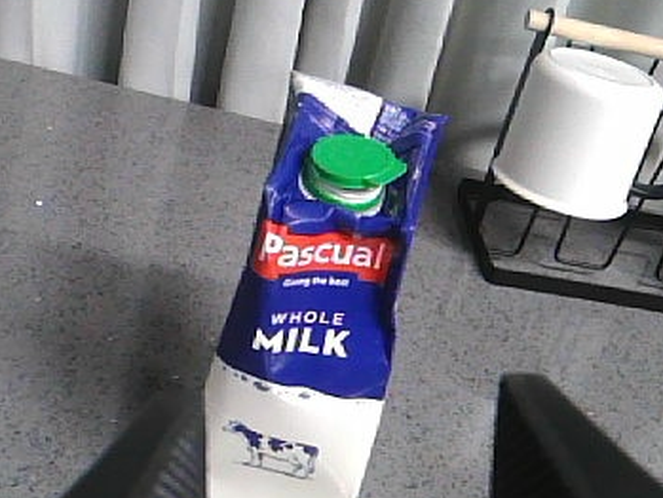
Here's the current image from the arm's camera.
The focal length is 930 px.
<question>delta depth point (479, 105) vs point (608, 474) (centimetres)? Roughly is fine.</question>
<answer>67 cm</answer>
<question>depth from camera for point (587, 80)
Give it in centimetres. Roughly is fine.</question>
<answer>55 cm</answer>
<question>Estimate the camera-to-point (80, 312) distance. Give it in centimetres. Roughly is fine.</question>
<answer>52 cm</answer>
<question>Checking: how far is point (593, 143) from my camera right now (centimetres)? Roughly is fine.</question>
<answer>57 cm</answer>
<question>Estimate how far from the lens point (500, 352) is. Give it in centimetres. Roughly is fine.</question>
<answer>58 cm</answer>
